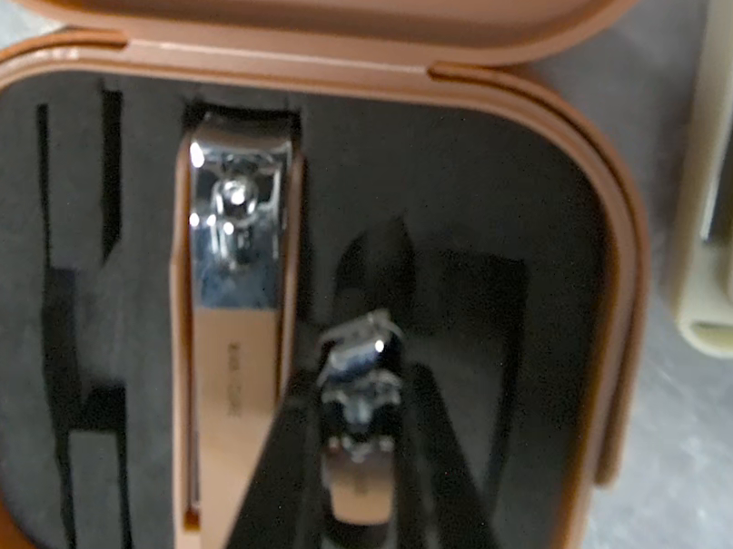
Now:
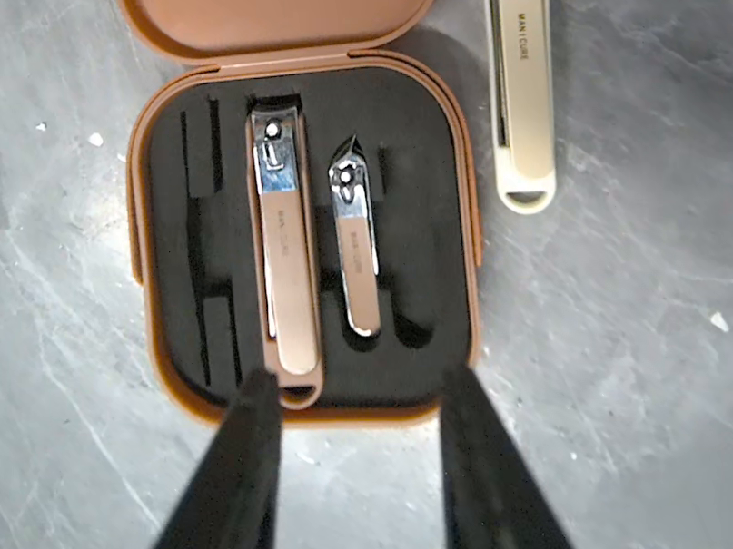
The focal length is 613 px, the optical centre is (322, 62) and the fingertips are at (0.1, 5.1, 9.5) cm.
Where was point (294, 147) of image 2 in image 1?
[278, 221]
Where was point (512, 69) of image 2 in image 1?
out of view
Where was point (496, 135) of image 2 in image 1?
[704, 220]
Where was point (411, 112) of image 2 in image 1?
[533, 197]
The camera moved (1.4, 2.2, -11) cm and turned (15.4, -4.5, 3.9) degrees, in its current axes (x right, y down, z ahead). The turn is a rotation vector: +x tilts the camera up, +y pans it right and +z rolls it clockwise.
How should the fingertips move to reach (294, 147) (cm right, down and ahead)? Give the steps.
Same point in image 1: (278, 221)
Lens distortion: small
Corrected for the turn = (278, 221) rotated by (-15.4, 4.5, -3.9) degrees = (342, 416)
Shift in y = 416 - 147 = 269 px
Pixels from centre = 416 - 62 = 354 px
Depth = (focal length * move down - pixels from centre * move ahead) / shift = (613 * 2.2 - 354 * (-11)) / 269 = (1348.6 - (-3894)) / 269 = 5242.6 / 269 = 19.5 cm
Right of the camera ≈ -0.9 cm
Down from the camera ≈ 2.5 cm
From the fingertips = (right, down, depth) - fingertips = (-0.9, 2.5, 19.5) - (0.1, 5.1, 9.5) = (-1.0, -2.6, 10.0) cm
Between the fingers? no
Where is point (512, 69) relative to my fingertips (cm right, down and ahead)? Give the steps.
Same point in image 1: out of view, so can't triangulate
Depth ≈ 18.7 cm
Right of the camera = (x - centre x) * depth / focal length = (512 - 322) * 18.7 / 613 = 5.8 cm
Down from the camera = (y - centre y) * depth / focal length = (69 - 62) * 18.7 / 613 = 0.2 cm
From the fingertips = (right, down, depth) - fingertips = (5.8, 0.2, 18.7) - (0.1, 5.1, 9.5) = (5.7, -4.9, 9.2) cm
Between the fingers? no
